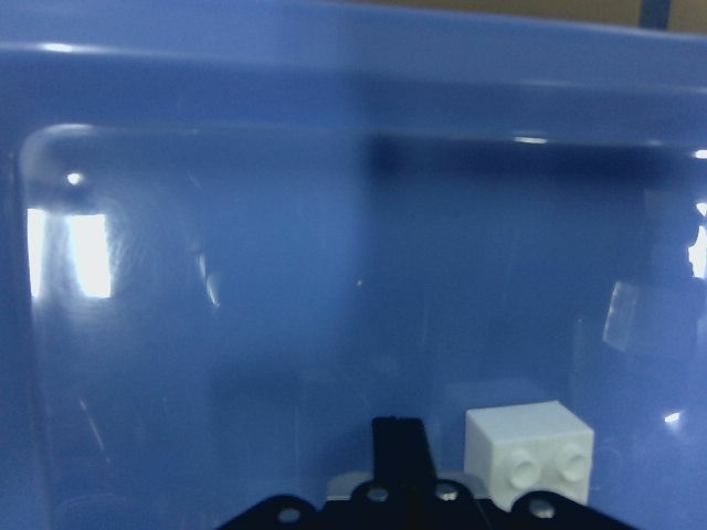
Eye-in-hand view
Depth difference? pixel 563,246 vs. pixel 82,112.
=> 3.8 cm.
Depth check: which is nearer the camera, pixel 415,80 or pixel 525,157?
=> Pixel 415,80.
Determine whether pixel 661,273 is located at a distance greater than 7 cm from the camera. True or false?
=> True.
